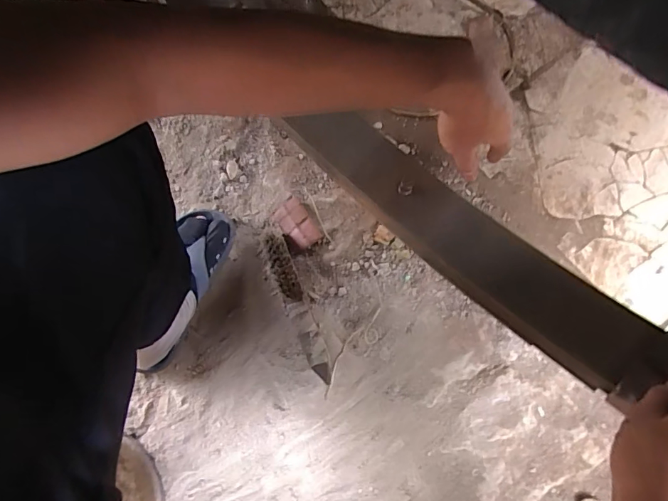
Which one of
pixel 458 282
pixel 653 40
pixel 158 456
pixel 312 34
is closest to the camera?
pixel 653 40

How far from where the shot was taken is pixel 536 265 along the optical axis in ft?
1.385

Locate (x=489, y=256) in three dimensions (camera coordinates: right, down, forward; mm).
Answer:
(146, 6, 435)

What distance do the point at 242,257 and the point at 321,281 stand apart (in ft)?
0.416

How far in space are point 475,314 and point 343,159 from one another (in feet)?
1.071

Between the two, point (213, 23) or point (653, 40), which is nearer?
point (653, 40)

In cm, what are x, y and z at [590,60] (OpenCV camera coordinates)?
(43.0, -32.1, 78.3)

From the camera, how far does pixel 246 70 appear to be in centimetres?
25.8

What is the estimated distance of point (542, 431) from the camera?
611 mm

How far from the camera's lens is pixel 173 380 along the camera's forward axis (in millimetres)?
649

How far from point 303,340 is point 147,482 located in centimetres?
27.5

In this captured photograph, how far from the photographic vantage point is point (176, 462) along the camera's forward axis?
61.7cm

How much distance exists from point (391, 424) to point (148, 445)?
1.129 ft

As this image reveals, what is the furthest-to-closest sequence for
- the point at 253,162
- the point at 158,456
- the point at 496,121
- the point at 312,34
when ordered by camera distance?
the point at 253,162 → the point at 158,456 → the point at 496,121 → the point at 312,34

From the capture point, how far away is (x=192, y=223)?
66.6 cm

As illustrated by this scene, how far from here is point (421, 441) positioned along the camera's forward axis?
2.030 ft

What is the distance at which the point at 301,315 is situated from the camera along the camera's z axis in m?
0.638

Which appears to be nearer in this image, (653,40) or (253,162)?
(653,40)

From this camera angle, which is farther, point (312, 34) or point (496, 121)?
point (496, 121)

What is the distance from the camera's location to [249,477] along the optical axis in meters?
0.622

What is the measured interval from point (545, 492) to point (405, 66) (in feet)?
1.858

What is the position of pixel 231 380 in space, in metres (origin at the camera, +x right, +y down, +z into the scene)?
(-0.149, 0.188, 0.647)

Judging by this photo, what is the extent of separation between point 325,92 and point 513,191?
1.690 ft
